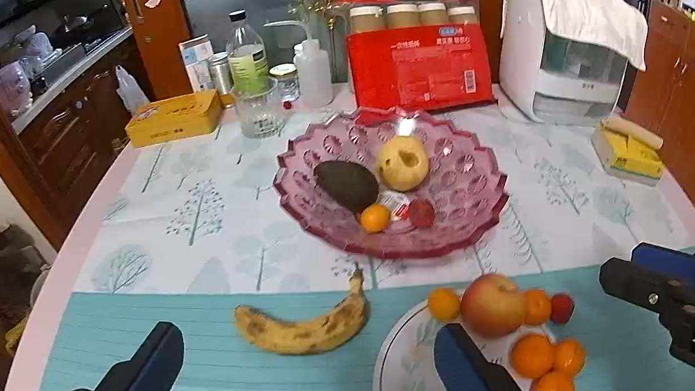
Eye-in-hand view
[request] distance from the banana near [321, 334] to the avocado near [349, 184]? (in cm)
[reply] 18.3 centimeters
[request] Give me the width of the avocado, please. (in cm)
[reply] 7.6 centimeters
